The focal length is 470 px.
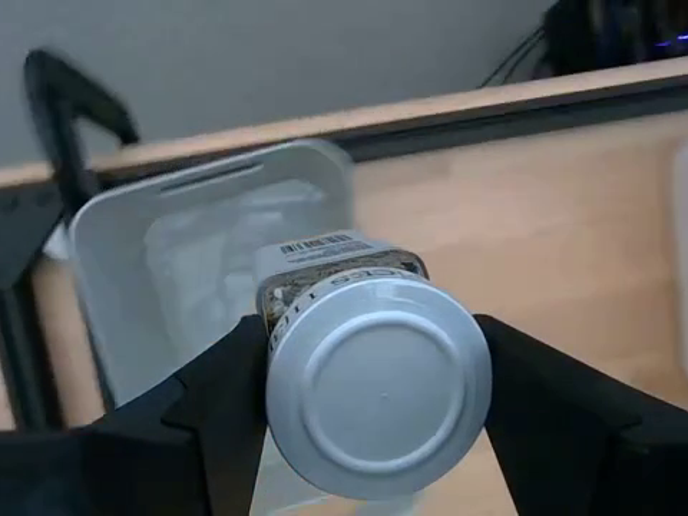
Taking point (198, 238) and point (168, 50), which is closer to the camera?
point (198, 238)

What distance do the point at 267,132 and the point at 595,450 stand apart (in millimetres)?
259

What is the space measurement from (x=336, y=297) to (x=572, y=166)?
0.902 feet

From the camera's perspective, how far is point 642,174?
311 millimetres

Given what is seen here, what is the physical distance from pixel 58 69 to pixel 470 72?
103.3cm

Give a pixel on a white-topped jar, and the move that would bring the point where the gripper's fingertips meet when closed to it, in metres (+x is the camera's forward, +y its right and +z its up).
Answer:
[374,380], offset (-0.026, 0.000, -0.002)

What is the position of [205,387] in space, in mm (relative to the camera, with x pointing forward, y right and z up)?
(70, -21, -20)

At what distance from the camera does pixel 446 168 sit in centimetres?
29.8

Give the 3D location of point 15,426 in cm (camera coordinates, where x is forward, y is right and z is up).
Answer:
(27.6, -20.4, -10.4)

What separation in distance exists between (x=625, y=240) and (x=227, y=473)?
31.9cm

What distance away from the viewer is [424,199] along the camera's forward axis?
0.299 m

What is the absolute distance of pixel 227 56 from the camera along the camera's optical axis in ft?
3.476

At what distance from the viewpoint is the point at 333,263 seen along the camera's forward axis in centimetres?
11.4

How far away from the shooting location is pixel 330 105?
42.79 inches

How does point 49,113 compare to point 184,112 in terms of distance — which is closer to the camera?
point 49,113

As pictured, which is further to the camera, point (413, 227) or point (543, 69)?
point (543, 69)

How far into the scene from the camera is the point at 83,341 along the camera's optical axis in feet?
0.937

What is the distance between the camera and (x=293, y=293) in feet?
0.344
